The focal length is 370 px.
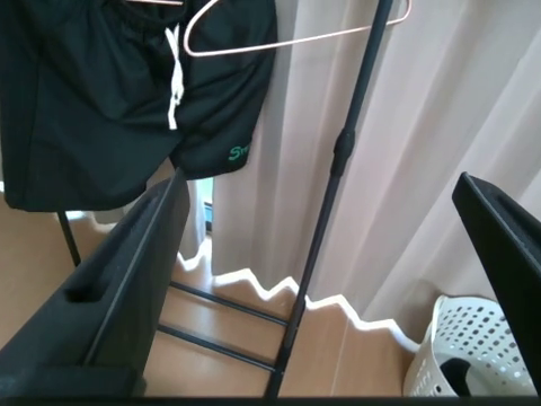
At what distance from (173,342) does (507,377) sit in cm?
108.4

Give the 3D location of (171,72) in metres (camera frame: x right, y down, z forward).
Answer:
(-0.166, -0.222, 0.639)

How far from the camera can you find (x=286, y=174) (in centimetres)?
100.1

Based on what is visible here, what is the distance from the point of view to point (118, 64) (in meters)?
0.606

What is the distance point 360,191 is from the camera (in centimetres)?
95.4

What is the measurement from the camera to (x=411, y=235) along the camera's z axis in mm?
984

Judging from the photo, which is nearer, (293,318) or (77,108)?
(77,108)

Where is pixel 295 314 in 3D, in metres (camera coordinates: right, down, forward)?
(0.076, 0.319, 1.047)

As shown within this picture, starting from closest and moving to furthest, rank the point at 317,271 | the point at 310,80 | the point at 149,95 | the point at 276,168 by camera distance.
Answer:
the point at 149,95 < the point at 310,80 < the point at 276,168 < the point at 317,271

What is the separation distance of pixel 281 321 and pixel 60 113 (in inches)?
37.49

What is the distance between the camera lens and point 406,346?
1.284 metres

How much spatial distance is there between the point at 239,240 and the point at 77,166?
2.155ft

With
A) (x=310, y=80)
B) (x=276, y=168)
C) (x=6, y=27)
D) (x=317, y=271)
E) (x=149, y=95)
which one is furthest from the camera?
(x=317, y=271)

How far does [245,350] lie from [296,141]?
0.719m

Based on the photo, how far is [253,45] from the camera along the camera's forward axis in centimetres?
70.8

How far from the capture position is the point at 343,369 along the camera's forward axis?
1205mm

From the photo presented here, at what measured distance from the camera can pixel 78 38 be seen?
0.568 meters

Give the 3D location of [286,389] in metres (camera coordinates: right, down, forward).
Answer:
(0.054, 0.584, 1.139)

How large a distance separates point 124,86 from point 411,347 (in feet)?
4.012

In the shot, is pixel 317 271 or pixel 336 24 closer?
pixel 336 24

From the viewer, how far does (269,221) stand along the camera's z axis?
3.700 ft

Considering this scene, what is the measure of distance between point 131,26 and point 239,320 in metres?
1.000

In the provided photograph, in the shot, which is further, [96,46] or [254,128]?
[254,128]
